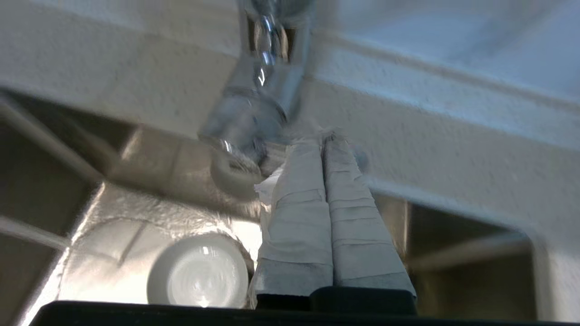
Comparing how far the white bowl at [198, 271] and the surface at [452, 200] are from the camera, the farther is the white bowl at [198, 271].
